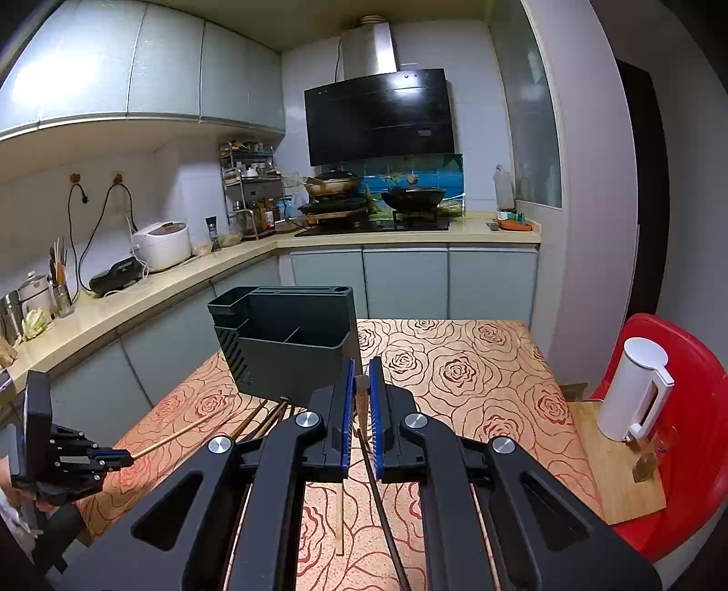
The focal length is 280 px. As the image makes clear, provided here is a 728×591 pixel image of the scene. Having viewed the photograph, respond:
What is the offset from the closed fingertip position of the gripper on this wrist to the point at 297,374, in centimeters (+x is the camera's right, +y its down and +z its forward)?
(-8.7, 6.6, 23.4)

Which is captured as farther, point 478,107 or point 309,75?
point 309,75

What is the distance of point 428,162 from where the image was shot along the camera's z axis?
1470mm

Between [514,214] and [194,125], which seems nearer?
[194,125]

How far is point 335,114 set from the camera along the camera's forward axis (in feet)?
4.560

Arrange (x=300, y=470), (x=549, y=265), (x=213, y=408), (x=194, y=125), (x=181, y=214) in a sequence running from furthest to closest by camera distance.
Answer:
(x=181, y=214)
(x=194, y=125)
(x=549, y=265)
(x=213, y=408)
(x=300, y=470)

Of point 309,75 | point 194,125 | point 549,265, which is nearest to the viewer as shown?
point 549,265

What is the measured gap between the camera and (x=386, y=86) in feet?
4.076

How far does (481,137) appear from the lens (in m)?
1.311

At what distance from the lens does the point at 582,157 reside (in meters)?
0.567

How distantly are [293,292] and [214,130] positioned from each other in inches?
53.62

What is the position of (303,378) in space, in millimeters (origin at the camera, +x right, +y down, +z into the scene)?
(-78, 109, 364)

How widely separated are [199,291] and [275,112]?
1.347 metres

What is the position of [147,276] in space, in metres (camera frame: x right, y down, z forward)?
(-0.962, -0.098, 0.992)

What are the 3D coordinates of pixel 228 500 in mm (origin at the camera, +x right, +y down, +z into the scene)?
(-31, 47, 47)

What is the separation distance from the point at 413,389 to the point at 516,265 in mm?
871

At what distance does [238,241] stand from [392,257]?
2.837 ft

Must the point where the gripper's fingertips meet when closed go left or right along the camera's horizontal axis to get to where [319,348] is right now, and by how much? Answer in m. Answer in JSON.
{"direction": "left", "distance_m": 0.052}

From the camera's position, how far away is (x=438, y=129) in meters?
1.273

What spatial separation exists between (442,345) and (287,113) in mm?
1853

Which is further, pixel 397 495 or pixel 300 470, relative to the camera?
pixel 397 495

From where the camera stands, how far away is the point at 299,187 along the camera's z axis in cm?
175.0

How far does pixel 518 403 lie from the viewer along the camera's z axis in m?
0.336

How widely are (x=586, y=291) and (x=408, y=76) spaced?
1390 millimetres

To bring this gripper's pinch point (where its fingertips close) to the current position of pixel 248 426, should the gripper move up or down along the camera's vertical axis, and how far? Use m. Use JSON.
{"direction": "down", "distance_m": 0.149}

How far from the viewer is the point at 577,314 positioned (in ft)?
2.449

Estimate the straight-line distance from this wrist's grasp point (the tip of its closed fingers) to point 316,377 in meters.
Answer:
0.243
